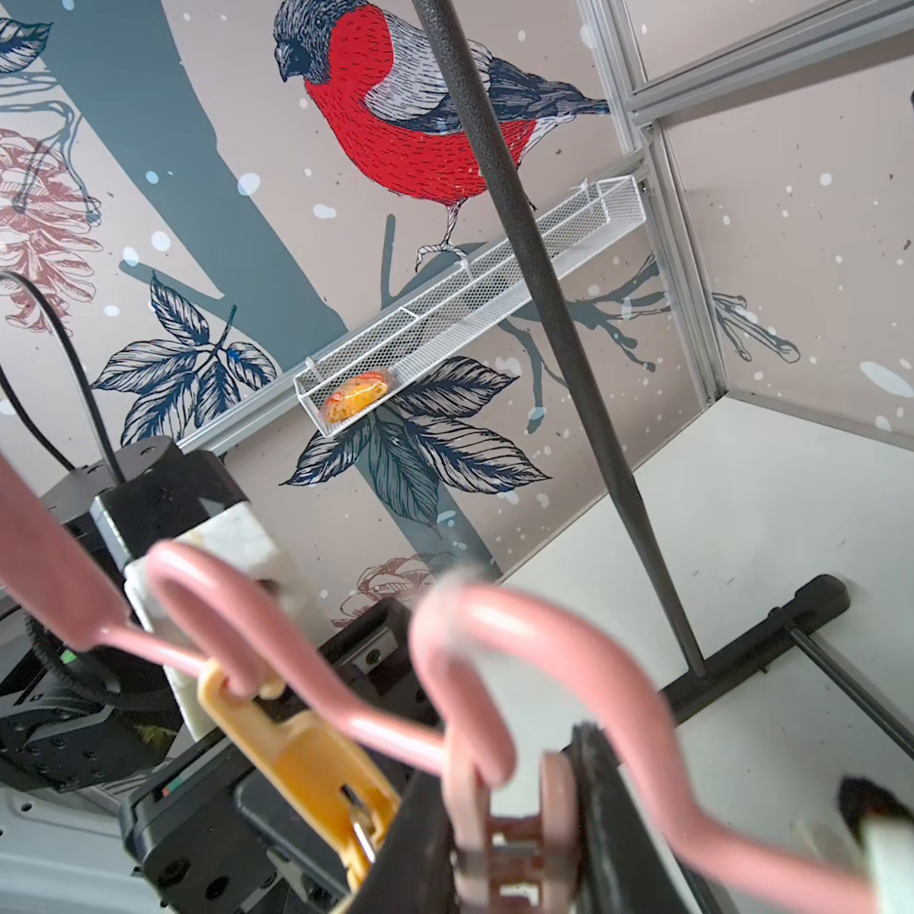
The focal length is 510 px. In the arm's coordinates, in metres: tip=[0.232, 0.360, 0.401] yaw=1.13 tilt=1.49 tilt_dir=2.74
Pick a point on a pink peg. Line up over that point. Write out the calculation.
Pink peg: pixel (558, 831)
Spot straight below the gripper: (514, 744)
Gap right in the image: about 0.009 m
Gap up in the image: about -0.017 m
Image right, in the arm's axes = (cos(yaw), sin(yaw)) = (cos(1.13), sin(1.13)) = (0.427, 0.904)
Image up, in the arm's axes = (-sin(yaw), cos(yaw)) = (-0.904, 0.427)
Move = gap right * image right + gap up * image up = 0.009 * (0.427, 0.904) + (-0.017) * (-0.904, 0.427) = (0.019, 0.001) m
Goal = tip + move = (0.232, 0.360) + (0.019, 0.001) = (0.251, 0.361) m
Distance to move = sqrt(0.019^2 + 0.001^2) = 0.019 m
Lined up before the move (within 0.02 m)? 0.019 < 0.02, so yes
